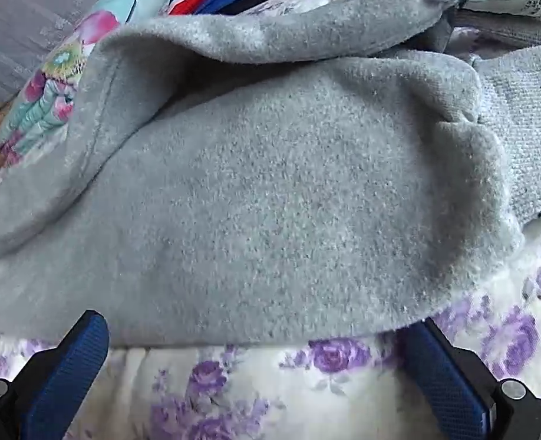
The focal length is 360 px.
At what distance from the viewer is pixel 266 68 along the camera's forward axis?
18.2 cm

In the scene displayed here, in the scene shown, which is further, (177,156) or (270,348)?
(177,156)

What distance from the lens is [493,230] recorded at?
8.9cm

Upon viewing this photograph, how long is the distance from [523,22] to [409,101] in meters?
0.08

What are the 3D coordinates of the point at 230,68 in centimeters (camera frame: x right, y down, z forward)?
(-2.5, -9.4, 21.2)

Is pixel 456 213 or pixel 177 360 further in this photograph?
pixel 177 360

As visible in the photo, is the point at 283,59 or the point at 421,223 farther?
the point at 283,59

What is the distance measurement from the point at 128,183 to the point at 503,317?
21.8 cm

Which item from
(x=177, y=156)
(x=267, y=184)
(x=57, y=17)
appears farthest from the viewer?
(x=57, y=17)

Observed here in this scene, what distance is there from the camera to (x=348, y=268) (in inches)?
4.63

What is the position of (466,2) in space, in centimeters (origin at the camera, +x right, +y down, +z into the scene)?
(8.7, -9.4, 12.0)

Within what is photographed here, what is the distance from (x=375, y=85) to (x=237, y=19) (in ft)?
0.25

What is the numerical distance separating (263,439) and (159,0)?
0.83 meters

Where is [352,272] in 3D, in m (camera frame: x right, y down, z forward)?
(0.027, 0.017, 0.116)

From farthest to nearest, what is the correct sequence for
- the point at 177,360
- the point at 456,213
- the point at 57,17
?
the point at 57,17
the point at 177,360
the point at 456,213

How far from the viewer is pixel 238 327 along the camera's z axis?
0.13 m

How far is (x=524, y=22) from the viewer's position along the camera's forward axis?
122mm

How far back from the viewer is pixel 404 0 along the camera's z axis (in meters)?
0.11

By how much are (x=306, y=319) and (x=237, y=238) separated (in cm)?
5.0

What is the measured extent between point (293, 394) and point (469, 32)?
0.20 meters

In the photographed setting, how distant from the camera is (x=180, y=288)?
0.15 meters

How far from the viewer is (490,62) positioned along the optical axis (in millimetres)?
125

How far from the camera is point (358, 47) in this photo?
0.14 m
